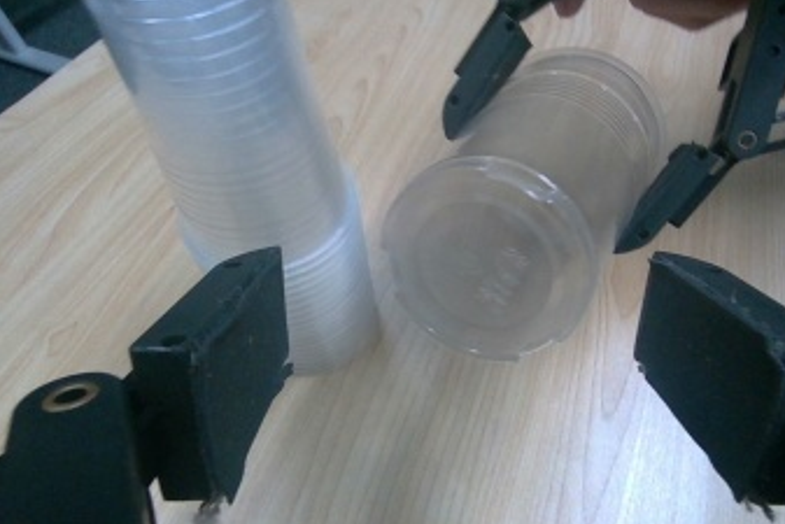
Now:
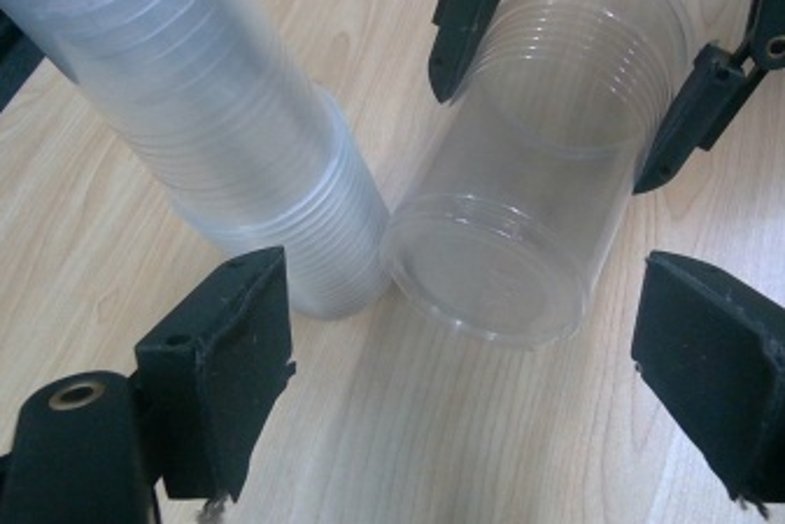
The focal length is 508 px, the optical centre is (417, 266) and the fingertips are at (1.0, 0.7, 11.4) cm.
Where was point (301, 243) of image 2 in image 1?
[294, 295]
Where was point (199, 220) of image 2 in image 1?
[201, 252]
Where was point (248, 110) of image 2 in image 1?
[279, 157]
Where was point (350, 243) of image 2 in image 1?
[335, 306]
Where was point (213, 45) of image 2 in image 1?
[265, 78]
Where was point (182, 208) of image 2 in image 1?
[189, 238]
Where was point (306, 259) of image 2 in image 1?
[295, 311]
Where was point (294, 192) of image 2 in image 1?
[299, 248]
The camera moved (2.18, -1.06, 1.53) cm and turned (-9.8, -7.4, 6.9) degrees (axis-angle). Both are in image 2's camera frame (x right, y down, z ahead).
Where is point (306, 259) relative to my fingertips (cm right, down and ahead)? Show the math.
In image 1: (295, 311)
Lens distortion: small
With the camera's turn undone = (295, 311) rotated by (9.8, 7.4, -6.9) degrees = (364, 234)
Shift in x = 364 - 306 = 58 px
Pixels from centre = 364 - 417 = -53 px
Depth = (focal length * move right - pixels from centre * move ahead) / shift = (508 * 2.18 - (-53) * 1.53) / 58 = (1107.44 - (-81.09)) / 58 = 1188.53 / 58 = 20.5 cm
Right of the camera = (x - centre x) * depth / focal length = (306 - 417) * 20.5 / 508 = -4.5 cm
Down from the camera = (y - centre y) * depth / focal length = (259 - 266) * 20.5 / 508 = -0.3 cm
Offset = (right, down, depth) - fingertips = (-4.5, -0.3, 20.5) - (1.0, 0.7, 11.4) = (-5.5, -1.0, 9.1) cm
Between the fingers? no
